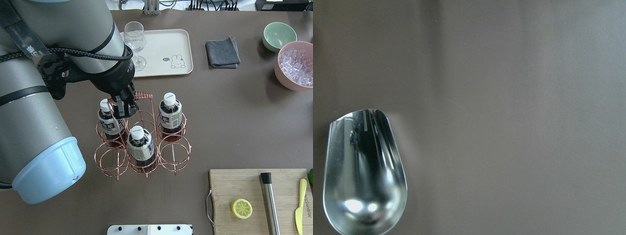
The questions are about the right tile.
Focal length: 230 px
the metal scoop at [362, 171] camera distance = 26.6 cm
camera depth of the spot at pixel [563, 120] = 29.7 cm
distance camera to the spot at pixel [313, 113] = 28.5 cm
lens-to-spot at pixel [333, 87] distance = 28.4 cm
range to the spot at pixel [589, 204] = 30.8 cm
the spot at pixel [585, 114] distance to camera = 29.7 cm
